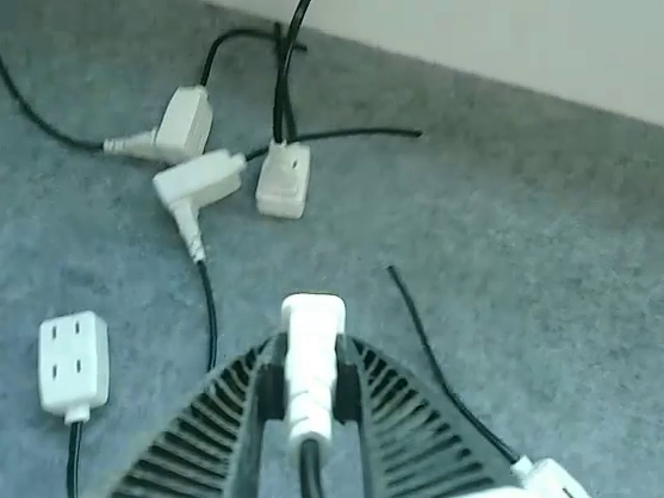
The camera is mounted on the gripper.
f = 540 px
Q: Determine the distance from the spot at <610, 122> to the spot at <416, 198>.
A: 177 millimetres
B: 66 millimetres
C: 108 millimetres
A: A
Q: In three-dimensional space, how far apart are the spot at <368, 49> and the spot at <13, 178>?
A: 273 millimetres
B: 189 millimetres
C: 395 millimetres
A: A
Q: What's the range from the camera to the spot at <481, 298>?
A: 336 millimetres
B: 223 millimetres
A: A
